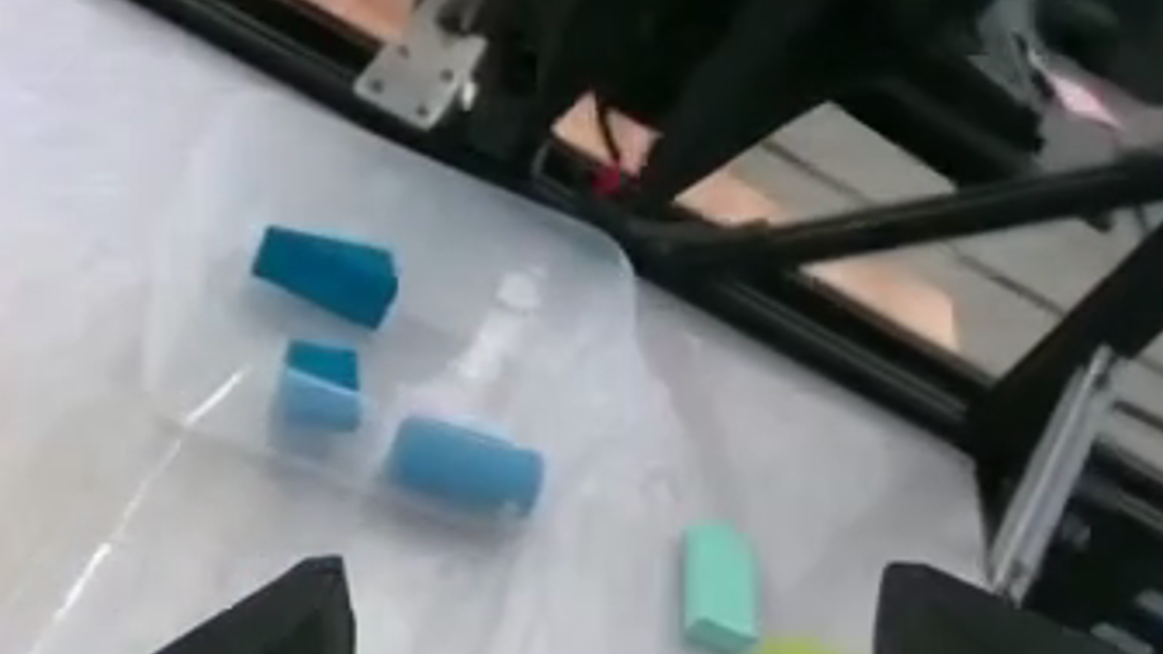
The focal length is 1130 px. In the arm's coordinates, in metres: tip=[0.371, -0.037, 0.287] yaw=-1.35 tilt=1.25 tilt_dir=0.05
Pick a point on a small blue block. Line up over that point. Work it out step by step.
Small blue block: at (327, 268)
Where the gripper would land: below the image
Error right in the image ≈ 0.000 m
Error up in the image ≈ 0.362 m
Image right, in the arm's axes = (cos(yaw), sin(yaw)) = (cos(-1.35), sin(-1.35)) = (0.219, -0.976)
Image up, in the arm's axes = (-sin(yaw), cos(yaw)) = (0.976, 0.219)
Move = error right × image right + error up × image up = 0.000 × (0.219, -0.976) + 0.362 × (0.976, 0.219) = (0.353, 0.079) m
Goal = tip + move = (0.371, -0.037) + (0.353, 0.079) = (0.724, 0.042) m
Length of the move = √(0.353² + 0.079²) = 0.362 m
Lined up before the move (within 0.02 m)? 0.362 ≥ 0.02, so no
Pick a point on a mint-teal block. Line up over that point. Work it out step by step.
Mint-teal block: at (721, 593)
Where the gripper would land: below the image
Error right in the image ≈ 0.206 m
Error up in the image ≈ 0.256 m
Image right, in the arm's axes = (cos(yaw), sin(yaw)) = (cos(-1.35), sin(-1.35)) = (0.219, -0.976)
Image up, in the arm's axes = (-sin(yaw), cos(yaw)) = (0.976, 0.219)
Move = error right × image right + error up × image up = 0.206 × (0.219, -0.976) + 0.256 × (0.976, 0.219) = (0.295, -0.145) m
Goal = tip + move = (0.371, -0.037) + (0.295, -0.145) = (0.666, -0.182) m
Length of the move = √(0.295² + (-0.145)²) = 0.329 m
Lined up before the move (within 0.02 m)? 0.329 ≥ 0.02, so no
